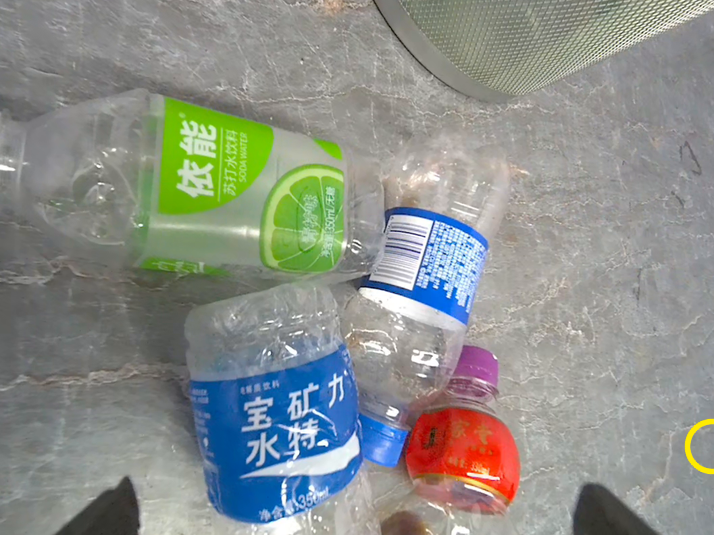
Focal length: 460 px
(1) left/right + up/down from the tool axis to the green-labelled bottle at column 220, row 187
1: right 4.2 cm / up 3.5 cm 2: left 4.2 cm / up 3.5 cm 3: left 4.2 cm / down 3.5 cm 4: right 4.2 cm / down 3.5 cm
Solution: 2
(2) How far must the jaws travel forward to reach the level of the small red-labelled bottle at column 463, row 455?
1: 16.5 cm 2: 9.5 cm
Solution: 2
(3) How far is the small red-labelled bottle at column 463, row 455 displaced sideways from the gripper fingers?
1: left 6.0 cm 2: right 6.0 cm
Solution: 2
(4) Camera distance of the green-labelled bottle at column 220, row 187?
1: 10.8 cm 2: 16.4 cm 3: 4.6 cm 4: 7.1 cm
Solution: 2
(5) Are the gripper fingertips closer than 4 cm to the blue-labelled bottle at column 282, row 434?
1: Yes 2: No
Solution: 2
